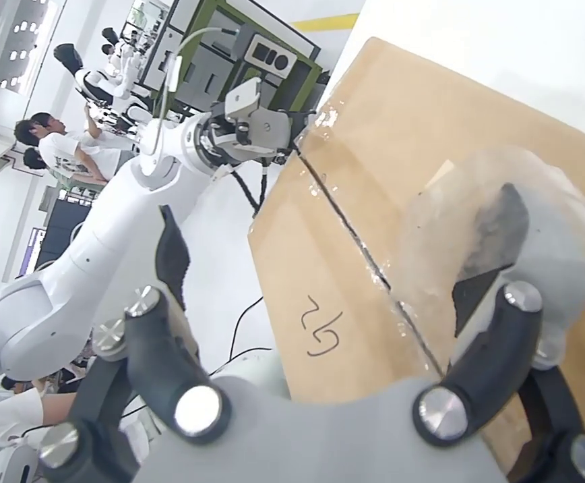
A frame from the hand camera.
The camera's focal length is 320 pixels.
I'm trying to tell which is farther from the camera, the surface at (112, 254) or the surface at (38, 101). Tell me briefly.
Answer:
The surface at (38, 101), I'd say.
I'm trying to figure out if the surface at (145, 359) or the surface at (195, 91) is closer to the camera. Which? Tell me briefly.
Answer:
The surface at (145, 359) is closer to the camera.
Camera-to-surface at (16, 86) range? Use m. Tell me briefly.
Answer:
5.47 m from the camera.
At what distance from the camera does the surface at (185, 104) appear? Use m. Tell me briefly.
Answer:
Roughly 1.73 m from the viewpoint.
At what distance from the camera does the surface at (537, 41) appear? Use m. Tell me briefly.
Answer:
About 0.27 m from the camera.
